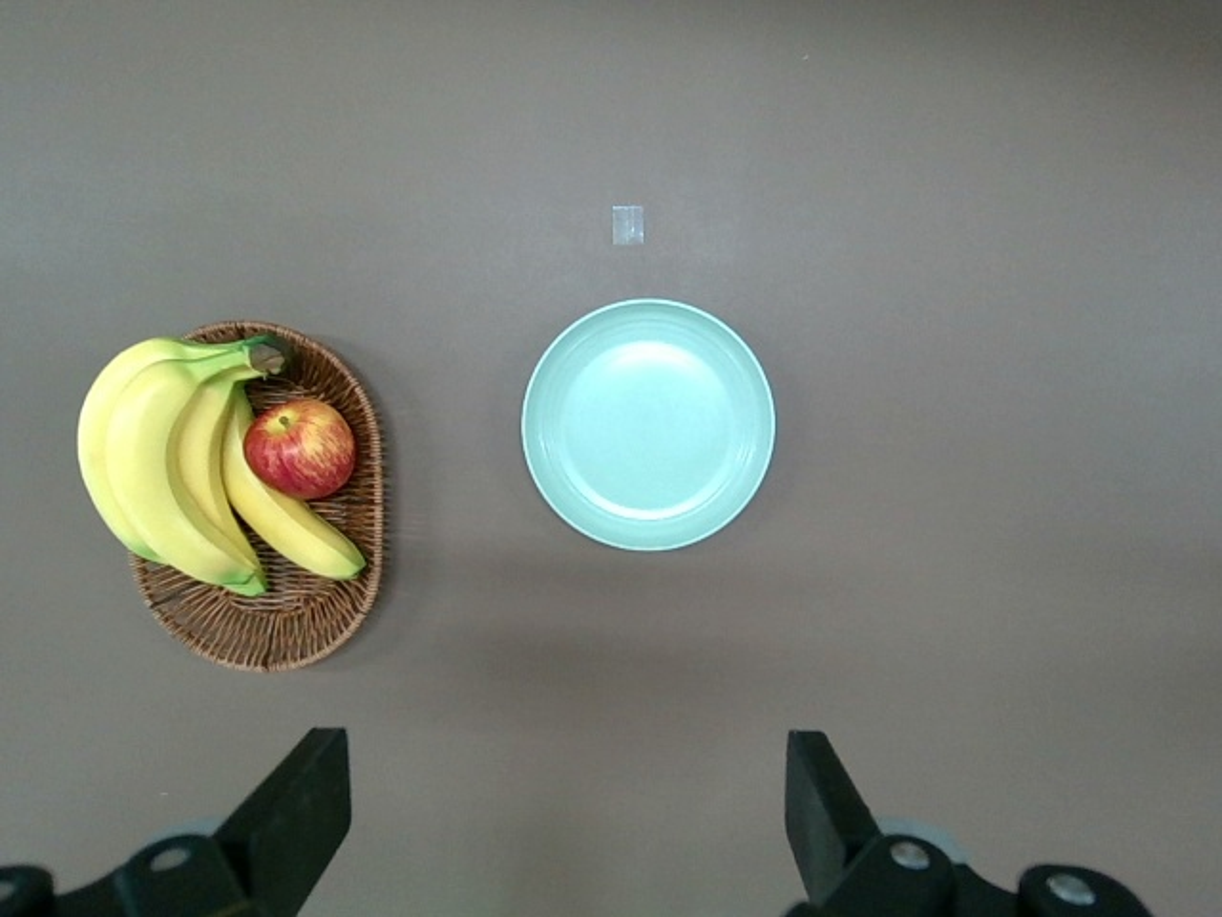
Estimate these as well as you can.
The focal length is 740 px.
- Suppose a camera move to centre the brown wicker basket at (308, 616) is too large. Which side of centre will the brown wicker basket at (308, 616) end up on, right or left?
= right
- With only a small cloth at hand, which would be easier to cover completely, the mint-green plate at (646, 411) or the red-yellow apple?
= the red-yellow apple
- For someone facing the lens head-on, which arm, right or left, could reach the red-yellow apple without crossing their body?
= right
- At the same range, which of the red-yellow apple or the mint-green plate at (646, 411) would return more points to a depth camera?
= the mint-green plate
